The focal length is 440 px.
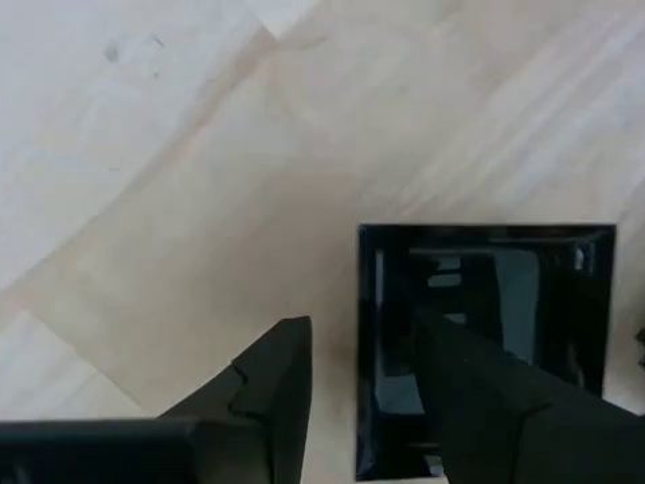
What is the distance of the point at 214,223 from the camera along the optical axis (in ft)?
0.358

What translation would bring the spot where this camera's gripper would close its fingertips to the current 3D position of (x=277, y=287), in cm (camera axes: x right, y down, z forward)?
(-2.0, -0.9, 0.3)

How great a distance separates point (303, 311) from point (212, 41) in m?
0.070

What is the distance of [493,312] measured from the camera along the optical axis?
0.104 metres

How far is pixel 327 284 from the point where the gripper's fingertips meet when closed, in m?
0.013

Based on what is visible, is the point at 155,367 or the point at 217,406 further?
the point at 155,367

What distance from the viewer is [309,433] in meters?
0.118

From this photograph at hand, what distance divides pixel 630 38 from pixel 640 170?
0.114ft

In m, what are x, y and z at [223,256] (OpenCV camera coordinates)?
(-0.025, 0.004, 0.110)

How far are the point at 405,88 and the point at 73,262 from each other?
9.4 centimetres

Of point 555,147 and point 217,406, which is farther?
point 555,147

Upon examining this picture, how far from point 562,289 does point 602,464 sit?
0.227ft

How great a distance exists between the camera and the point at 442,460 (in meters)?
0.086

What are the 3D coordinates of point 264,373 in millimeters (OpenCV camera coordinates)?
(-10, 22, 71)

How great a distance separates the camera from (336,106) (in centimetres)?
10.9

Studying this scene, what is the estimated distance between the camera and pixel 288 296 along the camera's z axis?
0.113 meters

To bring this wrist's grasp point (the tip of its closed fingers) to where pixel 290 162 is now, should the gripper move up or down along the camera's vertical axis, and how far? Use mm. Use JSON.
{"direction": "up", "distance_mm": 40}

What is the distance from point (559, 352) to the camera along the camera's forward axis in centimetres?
10.7

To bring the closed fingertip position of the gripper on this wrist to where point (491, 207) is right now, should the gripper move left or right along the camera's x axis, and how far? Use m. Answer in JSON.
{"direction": "right", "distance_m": 0.036}

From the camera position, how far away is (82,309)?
0.108m

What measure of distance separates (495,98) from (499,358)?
7.0cm

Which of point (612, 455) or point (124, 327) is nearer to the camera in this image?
point (612, 455)

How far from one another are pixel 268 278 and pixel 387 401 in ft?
0.139

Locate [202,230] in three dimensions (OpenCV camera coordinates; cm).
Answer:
(-3.0, -0.3, 10.9)

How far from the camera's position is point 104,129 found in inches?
4.09
